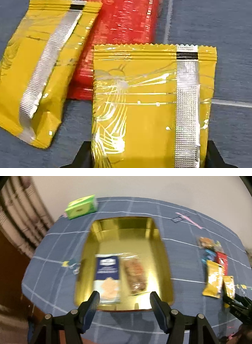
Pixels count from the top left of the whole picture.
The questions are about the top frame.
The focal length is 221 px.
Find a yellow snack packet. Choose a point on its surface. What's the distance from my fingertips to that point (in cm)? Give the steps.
Where the fingertips would meet: pixel (149, 150), depth ≈ 12.9 cm
Yellow snack packet: pixel (148, 118), depth ≈ 11.1 cm
Ahead = object depth - fingertip depth = 11.1 - 12.9 = -1.8 cm
Right of the fingertips ≈ 0.0 cm
Down from the fingertips ≈ -2.2 cm
Total distance = √(ahead² + right² + down²) = √((-1.8)² + 0.0² + (-2.2)²) = 2.8 cm
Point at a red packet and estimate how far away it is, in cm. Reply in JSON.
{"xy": [124, 4], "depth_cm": 13.5}
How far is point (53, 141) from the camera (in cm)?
12.8
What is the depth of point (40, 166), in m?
0.12
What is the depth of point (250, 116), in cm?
13.1
